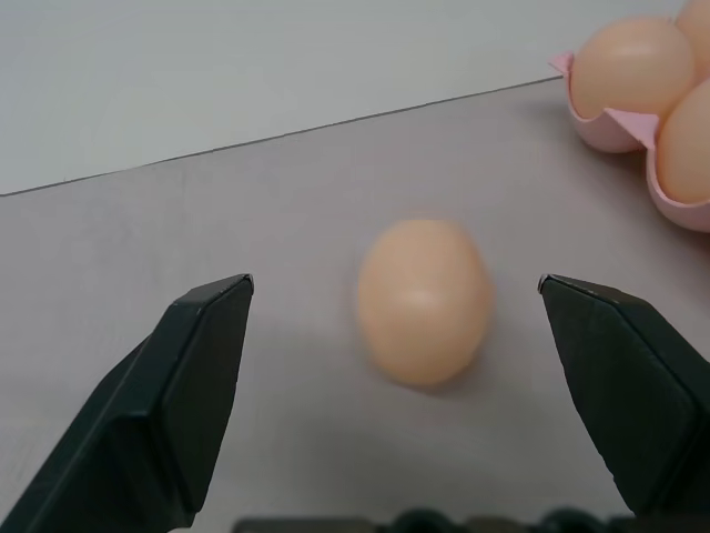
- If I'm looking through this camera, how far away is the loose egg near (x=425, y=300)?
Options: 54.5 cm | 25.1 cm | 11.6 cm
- 11.6 cm
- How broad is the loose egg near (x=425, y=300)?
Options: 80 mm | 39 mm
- 39 mm
